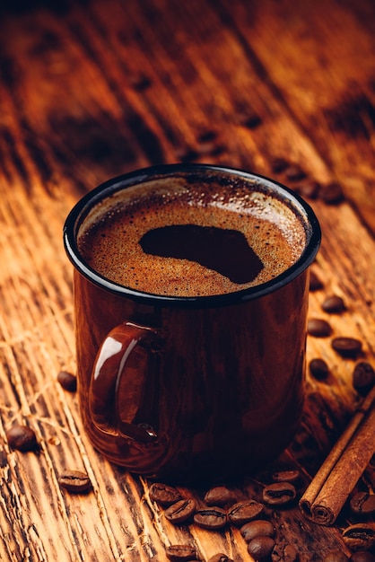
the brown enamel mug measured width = 2.9 inches
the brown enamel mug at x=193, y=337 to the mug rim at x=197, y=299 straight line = 0.6 inches
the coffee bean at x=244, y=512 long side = 0.5 inches
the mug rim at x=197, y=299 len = 3.3 inches
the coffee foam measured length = 3.1 inches
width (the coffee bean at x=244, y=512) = 0.3 inches
